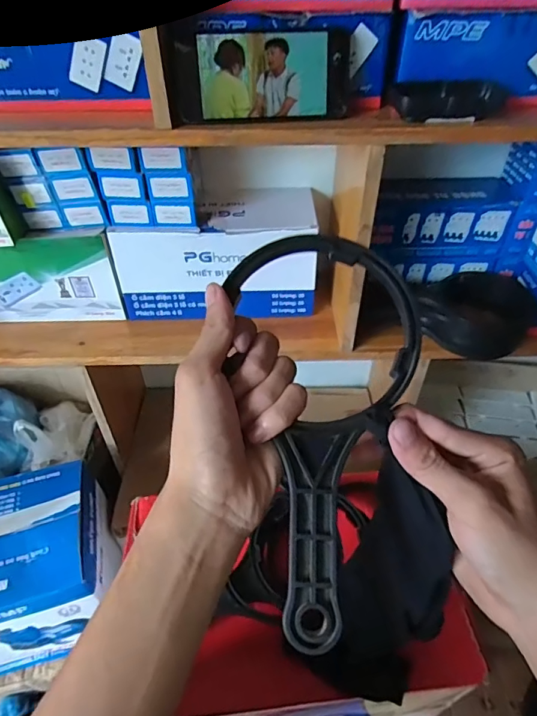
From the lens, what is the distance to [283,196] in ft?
2.186

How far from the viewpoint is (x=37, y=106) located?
19.50 inches

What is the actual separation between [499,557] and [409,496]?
5.6cm

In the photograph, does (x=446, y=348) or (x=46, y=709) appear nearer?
(x=46, y=709)

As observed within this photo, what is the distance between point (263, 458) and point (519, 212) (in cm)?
58.2

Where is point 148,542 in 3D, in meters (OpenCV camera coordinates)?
(-0.064, 0.098, 0.245)

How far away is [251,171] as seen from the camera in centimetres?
69.3

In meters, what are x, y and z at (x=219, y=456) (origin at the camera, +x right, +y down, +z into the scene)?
(-0.026, 0.053, 0.250)

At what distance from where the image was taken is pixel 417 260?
68.9cm

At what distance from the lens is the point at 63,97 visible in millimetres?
491

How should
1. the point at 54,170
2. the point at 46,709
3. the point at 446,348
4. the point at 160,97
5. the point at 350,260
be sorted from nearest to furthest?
the point at 46,709 < the point at 350,260 < the point at 160,97 < the point at 54,170 < the point at 446,348

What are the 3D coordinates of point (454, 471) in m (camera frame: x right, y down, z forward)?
(0.107, 0.065, 0.265)

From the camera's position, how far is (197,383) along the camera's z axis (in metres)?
0.256

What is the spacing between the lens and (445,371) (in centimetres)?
97.8

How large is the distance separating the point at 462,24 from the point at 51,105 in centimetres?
42.5

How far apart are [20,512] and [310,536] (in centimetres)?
58.5

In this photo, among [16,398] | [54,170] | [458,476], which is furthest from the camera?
[16,398]

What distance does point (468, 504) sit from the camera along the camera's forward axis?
0.260 m

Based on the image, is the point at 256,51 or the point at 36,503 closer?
the point at 256,51

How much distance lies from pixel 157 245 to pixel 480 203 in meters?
0.448

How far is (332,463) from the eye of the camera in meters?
0.274

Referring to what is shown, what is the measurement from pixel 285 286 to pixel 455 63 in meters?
0.334

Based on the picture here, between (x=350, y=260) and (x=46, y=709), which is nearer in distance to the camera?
(x=46, y=709)
